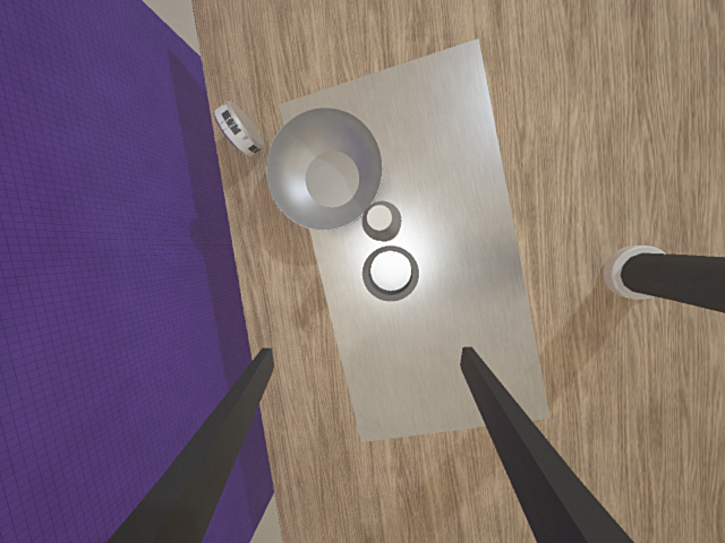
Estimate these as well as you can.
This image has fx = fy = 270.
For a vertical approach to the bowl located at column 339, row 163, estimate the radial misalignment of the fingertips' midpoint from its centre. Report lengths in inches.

8.1 inches.

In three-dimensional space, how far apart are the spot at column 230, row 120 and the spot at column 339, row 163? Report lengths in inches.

7.4 inches.

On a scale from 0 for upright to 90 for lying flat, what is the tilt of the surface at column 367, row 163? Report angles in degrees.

51°.

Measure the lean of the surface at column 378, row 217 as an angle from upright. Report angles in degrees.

90°.

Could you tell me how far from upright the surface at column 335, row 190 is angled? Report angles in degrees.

90°.

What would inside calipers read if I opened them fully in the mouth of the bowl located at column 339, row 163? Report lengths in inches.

7.6 inches.

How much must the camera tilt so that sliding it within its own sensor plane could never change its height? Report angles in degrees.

9°.

